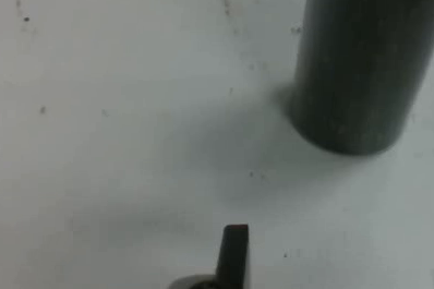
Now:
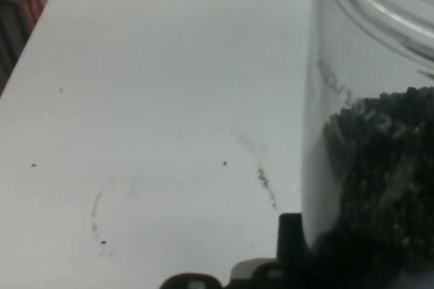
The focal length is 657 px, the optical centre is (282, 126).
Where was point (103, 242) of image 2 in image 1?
[26, 19]
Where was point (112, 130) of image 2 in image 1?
out of view
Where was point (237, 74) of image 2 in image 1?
out of view
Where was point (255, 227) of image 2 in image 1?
[202, 30]
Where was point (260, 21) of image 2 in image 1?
out of view
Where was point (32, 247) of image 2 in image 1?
out of view
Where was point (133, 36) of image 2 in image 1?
out of view
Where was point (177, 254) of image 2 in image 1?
[109, 43]
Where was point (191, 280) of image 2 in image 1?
on the gripper
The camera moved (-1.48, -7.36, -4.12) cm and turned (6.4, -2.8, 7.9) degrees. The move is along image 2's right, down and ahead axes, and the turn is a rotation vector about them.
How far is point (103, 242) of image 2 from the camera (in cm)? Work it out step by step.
In image 1: (26, 19)
Lens distortion: small
With the camera's turn undone = (26, 19) rotated by (-6.4, 2.8, -7.9) degrees = (57, 127)
Shift in y = 127 - 242 = -115 px
Pixels from centre = 127 - 126 = 1 px
Depth = (focal length * move down - pixels from centre * move ahead) / shift = (657 * (-7.36) - 1 * (-4.12)) / (-115) = (-4835.52 - (-4.12)) / (-115) = -4831.4 / (-115) = 42.0 cm
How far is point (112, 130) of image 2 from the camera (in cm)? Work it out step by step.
In image 1: out of view, so can't triangulate
Estimated depth ~ 50.6 cm
